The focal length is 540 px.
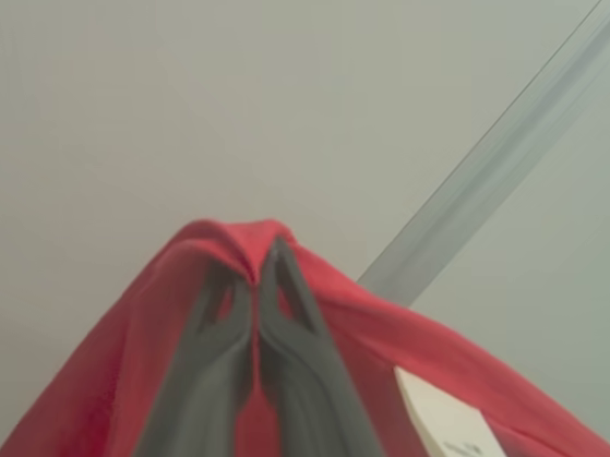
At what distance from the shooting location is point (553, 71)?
0.498 m

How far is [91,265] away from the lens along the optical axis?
0.374 m

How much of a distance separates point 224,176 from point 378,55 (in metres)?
0.156

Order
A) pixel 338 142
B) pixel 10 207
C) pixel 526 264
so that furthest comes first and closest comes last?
pixel 526 264 → pixel 338 142 → pixel 10 207

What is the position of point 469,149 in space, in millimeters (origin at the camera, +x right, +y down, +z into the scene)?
(143, -69, 484)

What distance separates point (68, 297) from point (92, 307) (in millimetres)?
19

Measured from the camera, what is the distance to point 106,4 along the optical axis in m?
0.341

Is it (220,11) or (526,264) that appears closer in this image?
(220,11)

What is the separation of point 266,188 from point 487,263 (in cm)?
23.6

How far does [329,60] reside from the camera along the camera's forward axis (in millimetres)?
411

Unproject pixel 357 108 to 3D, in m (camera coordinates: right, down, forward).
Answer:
(0.041, -0.096, 0.433)

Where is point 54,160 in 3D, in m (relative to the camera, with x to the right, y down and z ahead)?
(-0.173, -0.046, 0.357)

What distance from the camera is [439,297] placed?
1.693 feet

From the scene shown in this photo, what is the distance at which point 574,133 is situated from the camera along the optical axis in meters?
0.520

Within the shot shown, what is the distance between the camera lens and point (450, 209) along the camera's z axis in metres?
0.486

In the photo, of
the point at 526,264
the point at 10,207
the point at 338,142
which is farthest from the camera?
the point at 526,264

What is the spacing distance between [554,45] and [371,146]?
20.2 cm

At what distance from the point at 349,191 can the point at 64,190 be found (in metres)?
0.219

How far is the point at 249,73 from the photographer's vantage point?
39.1cm

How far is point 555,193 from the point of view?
53.8cm

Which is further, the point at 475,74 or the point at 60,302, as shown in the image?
the point at 475,74

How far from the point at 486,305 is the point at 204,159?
0.318 m
